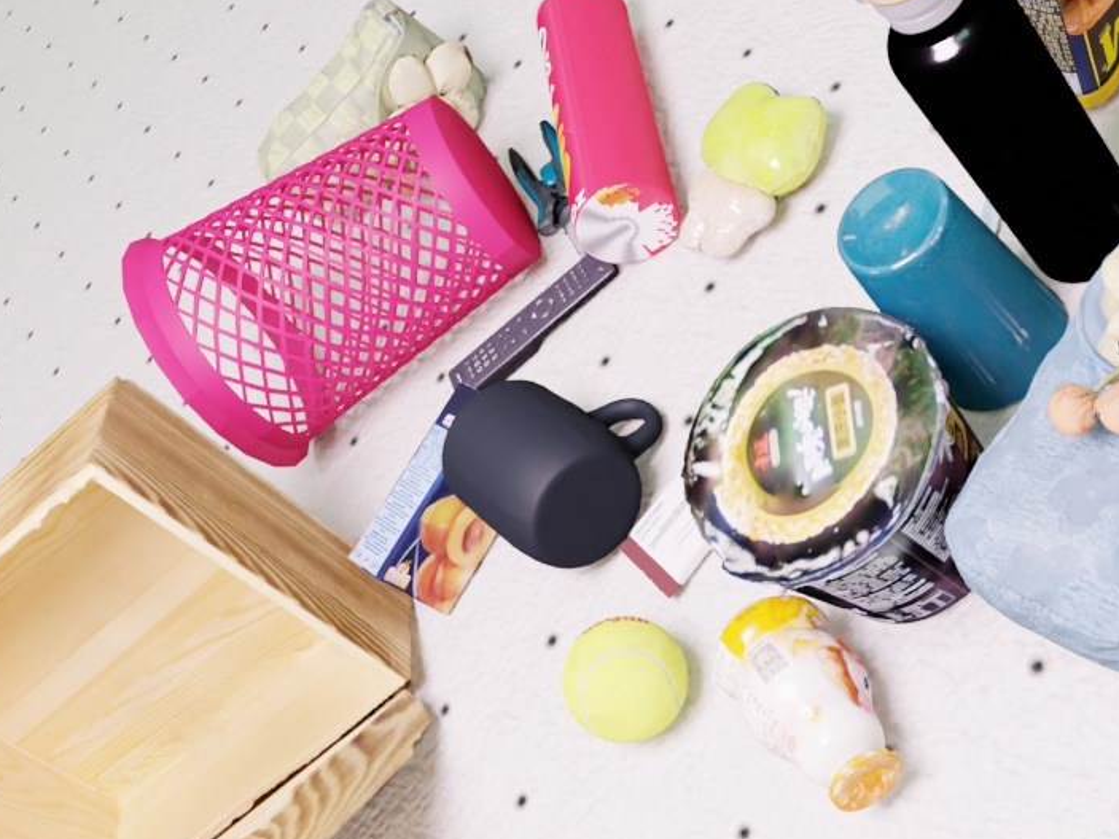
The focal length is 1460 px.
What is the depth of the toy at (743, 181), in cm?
89.2
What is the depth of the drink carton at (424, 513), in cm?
89.4
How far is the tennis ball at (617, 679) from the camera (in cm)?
75.3
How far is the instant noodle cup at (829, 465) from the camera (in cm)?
69.2
